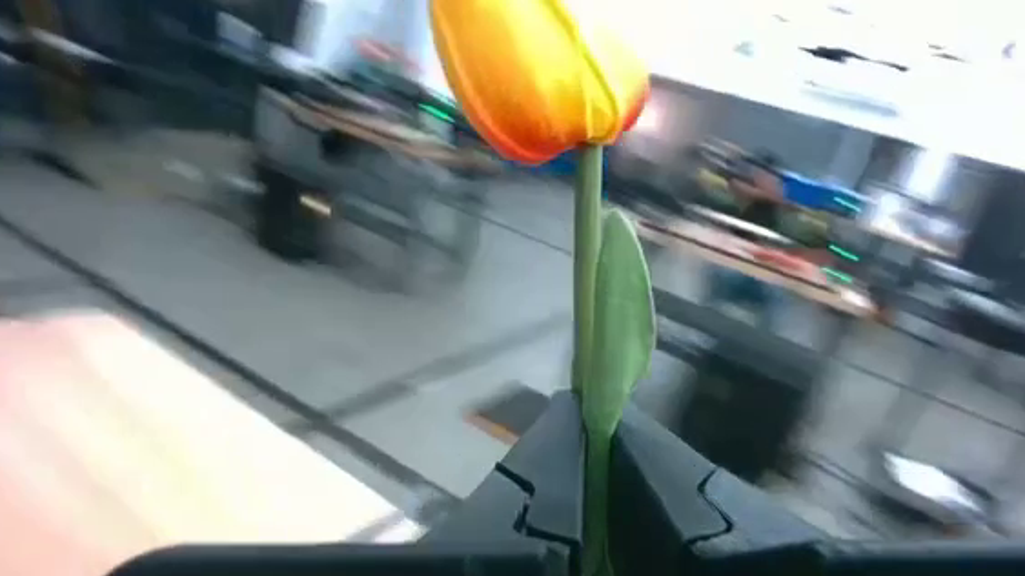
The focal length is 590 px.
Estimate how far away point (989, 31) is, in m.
3.020
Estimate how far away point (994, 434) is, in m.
3.730
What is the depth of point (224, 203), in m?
3.992
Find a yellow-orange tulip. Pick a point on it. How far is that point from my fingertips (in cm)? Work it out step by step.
Where the fingertips would meet: pixel (604, 423), depth ≈ 10.9 cm
Yellow-orange tulip: pixel (547, 81), depth ≈ 8.8 cm
Ahead = object depth - fingertip depth = 8.8 - 10.9 = -2.1 cm
Right of the fingertips ≈ -1.0 cm
Down from the fingertips ≈ -5.4 cm
Straight-line distance = sqrt(ahead^2 + right^2 + down^2) = sqrt((-2.1)^2 + (-1.0)^2 + (-5.4)^2) = 5.9 cm
